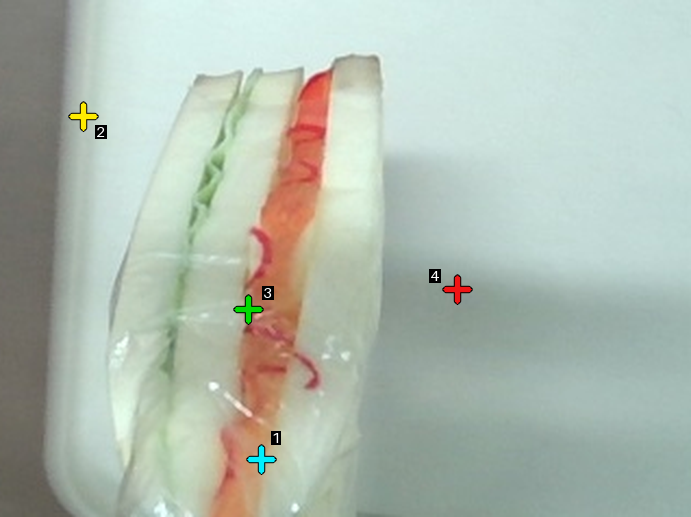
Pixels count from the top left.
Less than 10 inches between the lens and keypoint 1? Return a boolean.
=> True
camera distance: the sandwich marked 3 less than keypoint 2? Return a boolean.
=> True
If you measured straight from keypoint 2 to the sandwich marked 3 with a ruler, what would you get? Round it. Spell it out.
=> Eight inches.
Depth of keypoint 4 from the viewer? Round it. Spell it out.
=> Thirteen inches.
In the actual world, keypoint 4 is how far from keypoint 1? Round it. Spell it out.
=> Nine inches.
